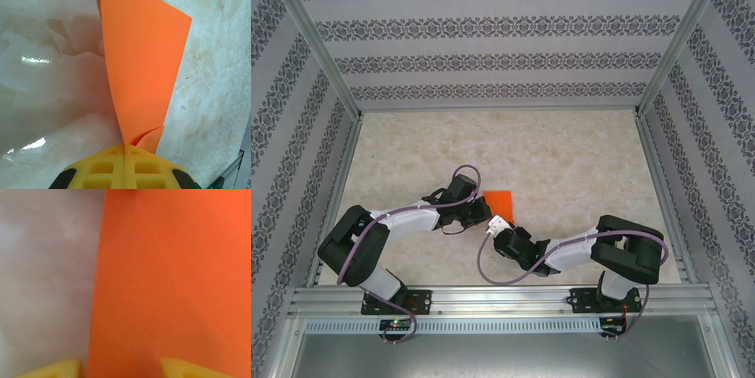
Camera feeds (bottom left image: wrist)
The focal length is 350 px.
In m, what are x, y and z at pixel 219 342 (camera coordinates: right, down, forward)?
(0.035, 0.021, 0.132)

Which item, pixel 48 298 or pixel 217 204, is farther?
pixel 217 204

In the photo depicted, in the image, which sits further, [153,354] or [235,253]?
[235,253]

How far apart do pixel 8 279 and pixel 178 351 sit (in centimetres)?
6.3

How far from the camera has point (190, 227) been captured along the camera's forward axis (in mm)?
133

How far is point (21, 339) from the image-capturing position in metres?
0.111

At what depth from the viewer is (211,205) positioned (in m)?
0.140

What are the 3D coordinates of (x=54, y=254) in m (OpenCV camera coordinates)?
(-0.025, -0.010, 0.123)

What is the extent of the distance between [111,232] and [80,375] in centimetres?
4.8

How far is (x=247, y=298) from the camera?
0.140m

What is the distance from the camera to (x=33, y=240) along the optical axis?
0.398ft

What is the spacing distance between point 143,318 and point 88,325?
0.063 feet

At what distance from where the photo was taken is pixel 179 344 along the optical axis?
0.125 metres

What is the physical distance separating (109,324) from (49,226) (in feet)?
0.137

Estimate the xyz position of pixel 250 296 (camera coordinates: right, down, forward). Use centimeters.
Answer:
(5.0, 0.5, 14.1)

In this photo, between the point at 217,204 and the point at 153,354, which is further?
the point at 217,204

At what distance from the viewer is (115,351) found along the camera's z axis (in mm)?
113

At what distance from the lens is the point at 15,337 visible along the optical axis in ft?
0.363

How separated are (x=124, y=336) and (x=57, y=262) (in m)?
0.035

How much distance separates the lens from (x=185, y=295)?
12.8 centimetres

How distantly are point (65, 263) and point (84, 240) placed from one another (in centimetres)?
1.2
